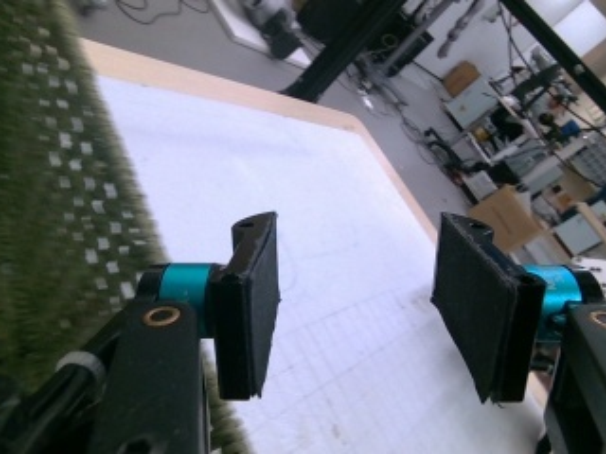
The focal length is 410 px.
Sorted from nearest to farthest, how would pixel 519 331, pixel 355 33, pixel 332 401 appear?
pixel 519 331 < pixel 332 401 < pixel 355 33

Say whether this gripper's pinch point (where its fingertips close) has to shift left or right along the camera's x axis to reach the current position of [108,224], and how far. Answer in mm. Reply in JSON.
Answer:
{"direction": "left", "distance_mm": 85}

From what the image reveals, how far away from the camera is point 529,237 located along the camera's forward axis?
9.464ft

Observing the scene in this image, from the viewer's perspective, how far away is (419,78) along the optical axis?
14.430 ft

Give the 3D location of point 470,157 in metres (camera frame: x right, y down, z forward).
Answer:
(1.579, -0.651, 3.804)

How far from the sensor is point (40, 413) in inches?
2.23

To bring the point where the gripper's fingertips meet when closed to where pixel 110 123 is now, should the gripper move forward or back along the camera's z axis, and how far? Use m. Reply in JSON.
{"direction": "forward", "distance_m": 0.044}

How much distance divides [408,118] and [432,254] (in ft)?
10.51

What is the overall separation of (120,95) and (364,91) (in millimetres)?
3114

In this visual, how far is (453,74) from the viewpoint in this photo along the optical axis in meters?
4.54

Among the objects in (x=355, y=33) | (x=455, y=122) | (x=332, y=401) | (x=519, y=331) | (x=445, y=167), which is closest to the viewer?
(x=519, y=331)

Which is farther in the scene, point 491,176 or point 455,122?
point 455,122

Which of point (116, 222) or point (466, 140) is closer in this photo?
point (116, 222)

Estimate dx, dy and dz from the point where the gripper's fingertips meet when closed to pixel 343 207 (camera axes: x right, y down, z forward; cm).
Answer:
(3.7, -3.2, 39.6)

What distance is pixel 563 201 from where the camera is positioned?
4112 millimetres

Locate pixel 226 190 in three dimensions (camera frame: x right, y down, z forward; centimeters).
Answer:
(-6.9, -3.4, 37.8)

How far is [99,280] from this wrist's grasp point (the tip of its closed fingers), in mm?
103

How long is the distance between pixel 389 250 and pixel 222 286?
468mm

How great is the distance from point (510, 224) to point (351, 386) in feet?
9.83

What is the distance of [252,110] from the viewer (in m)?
0.50

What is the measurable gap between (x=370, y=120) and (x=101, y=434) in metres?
3.00

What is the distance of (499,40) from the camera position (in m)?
4.23

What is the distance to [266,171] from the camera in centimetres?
43.9

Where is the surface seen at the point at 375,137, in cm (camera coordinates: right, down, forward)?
(49.5, -60.8, 276.4)

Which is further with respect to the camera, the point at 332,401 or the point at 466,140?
the point at 466,140

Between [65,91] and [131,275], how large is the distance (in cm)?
8.6

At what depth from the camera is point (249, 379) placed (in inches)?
3.05
